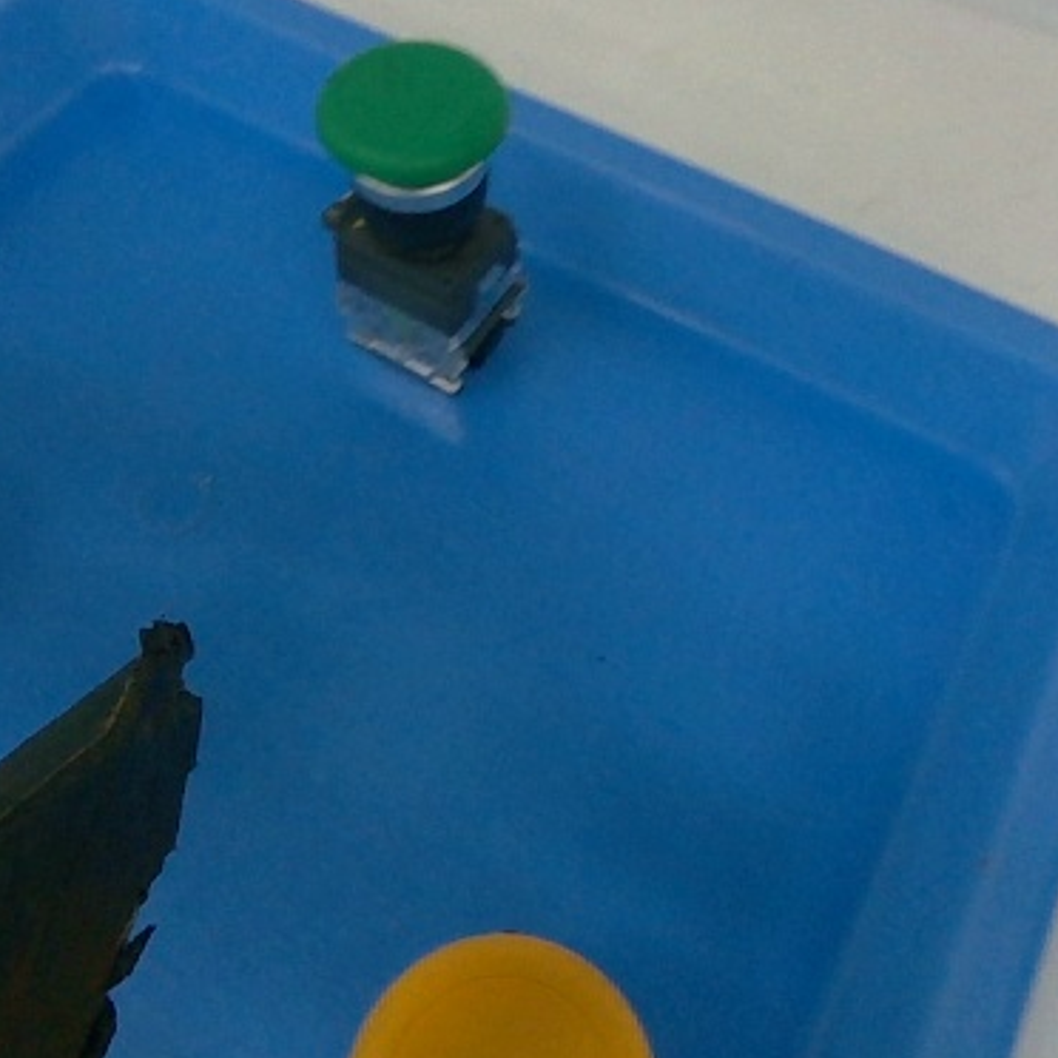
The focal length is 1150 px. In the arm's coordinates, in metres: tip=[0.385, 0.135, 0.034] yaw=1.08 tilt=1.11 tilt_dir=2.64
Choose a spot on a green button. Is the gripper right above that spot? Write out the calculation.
Green button: at (413, 115)
Where the gripper would land: (595, 949)
Error right in the picture: about -0.039 m
Error up in the picture: about 0.134 m
Picture right, in the arm's axes = (cos(yaw), sin(yaw)) = (cos(1.08), sin(1.08)) = (0.471, 0.882)
Picture up, in the arm's axes = (-sin(yaw), cos(yaw)) = (-0.882, 0.471)
Move = error right * picture right + error up * picture up = -0.039 * (0.471, 0.882) + 0.134 * (-0.882, 0.471) = (-0.137, 0.029) m
Target = tip + move = (0.385, 0.135) + (-0.137, 0.029) = (0.248, 0.164) m
Distance to move = sqrt((-0.137)^2 + 0.029^2) = 0.140 m
Lined up (within 0.02 m)? 0.140 >= 0.02, so no
